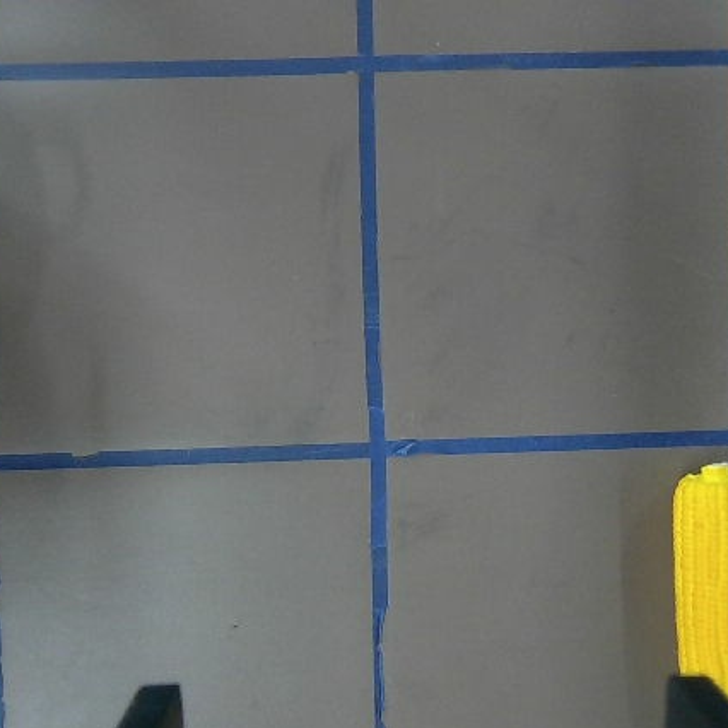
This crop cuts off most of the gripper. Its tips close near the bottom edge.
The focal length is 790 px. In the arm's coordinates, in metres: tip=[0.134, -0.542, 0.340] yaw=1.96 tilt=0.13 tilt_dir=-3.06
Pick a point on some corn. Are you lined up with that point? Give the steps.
Corn: at (716, 503)
Spot straight below the gripper: (364, 513)
Gap right in the image ≈ 0.205 m
Gap up in the image ≈ 0.006 m
Image right, in the arm's axes = (cos(yaw), sin(yaw)) = (cos(1.96), sin(1.96)) = (-0.379, 0.925)
Image up, in the arm's axes = (-sin(yaw), cos(yaw)) = (-0.925, -0.379)
Move = gap right × image right + gap up × image up = 0.205 × (-0.379, 0.925) + 0.006 × (-0.925, -0.379) = (-0.083, 0.187) m
Target = tip + move = (0.134, -0.542) + (-0.083, 0.187) = (0.051, -0.355) m
Length of the move = √((-0.083)² + 0.187²) = 0.205 m
Lined up (within 0.02 m)? 0.205 ≥ 0.02, so no
